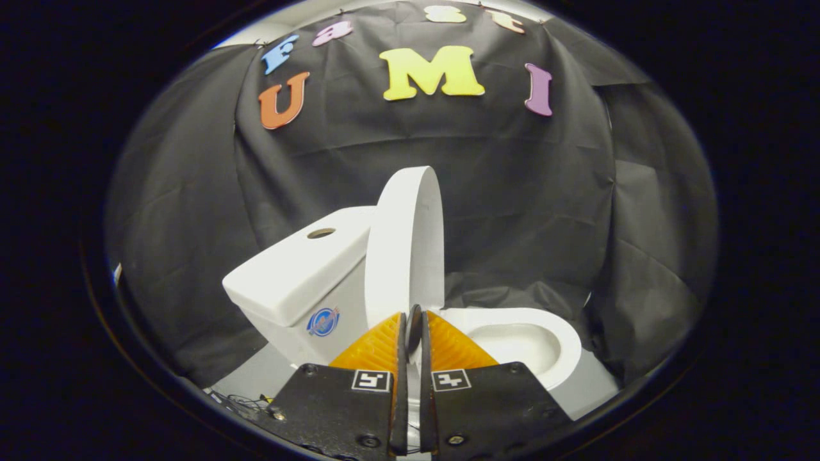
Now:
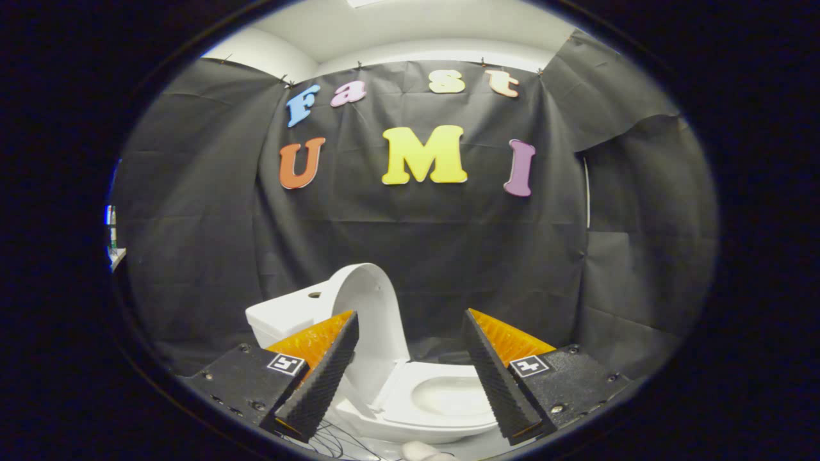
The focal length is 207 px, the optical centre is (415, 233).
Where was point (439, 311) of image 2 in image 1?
[461, 240]
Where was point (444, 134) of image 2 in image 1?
[452, 53]
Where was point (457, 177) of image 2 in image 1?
[473, 89]
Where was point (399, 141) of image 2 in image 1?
[399, 60]
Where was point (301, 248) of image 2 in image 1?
[296, 188]
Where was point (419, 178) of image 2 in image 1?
[428, 91]
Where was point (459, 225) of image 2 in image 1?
[479, 140]
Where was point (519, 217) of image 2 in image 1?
[542, 135]
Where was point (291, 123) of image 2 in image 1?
[268, 70]
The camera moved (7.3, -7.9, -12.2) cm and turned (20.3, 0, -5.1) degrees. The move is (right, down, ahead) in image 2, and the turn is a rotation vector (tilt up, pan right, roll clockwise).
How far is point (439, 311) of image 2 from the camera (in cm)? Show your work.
Same point in image 1: (461, 240)
Lens distortion: too large to triangulate
Depth ≈ 99.3 cm
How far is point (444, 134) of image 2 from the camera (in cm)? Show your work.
Same point in image 1: (452, 53)
Lens distortion: too large to triangulate
Depth ≈ 86.5 cm
